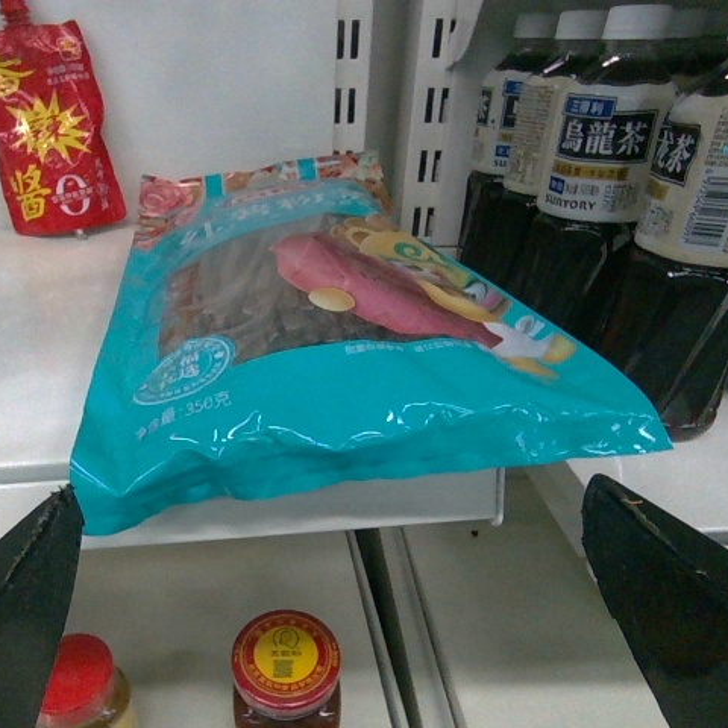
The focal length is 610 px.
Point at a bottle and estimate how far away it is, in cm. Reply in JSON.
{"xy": [284, 652], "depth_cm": 39.3}
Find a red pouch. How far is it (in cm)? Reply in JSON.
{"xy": [32, 75], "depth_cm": 44.8}
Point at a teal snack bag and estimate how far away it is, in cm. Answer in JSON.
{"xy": [294, 349], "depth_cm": 23.2}
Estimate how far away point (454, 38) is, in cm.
47.2
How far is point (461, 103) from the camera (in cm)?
49.6
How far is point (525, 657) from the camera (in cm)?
49.3
